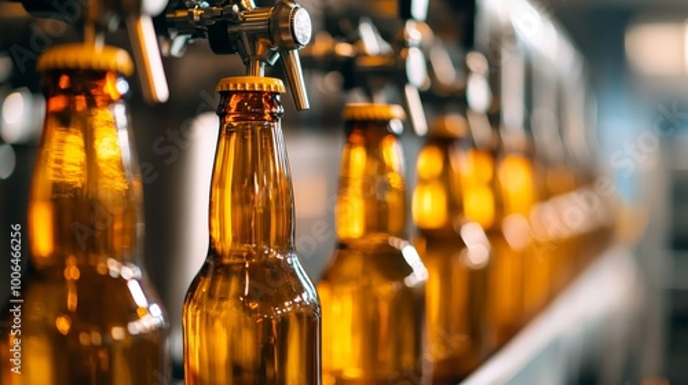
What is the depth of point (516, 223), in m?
1.135
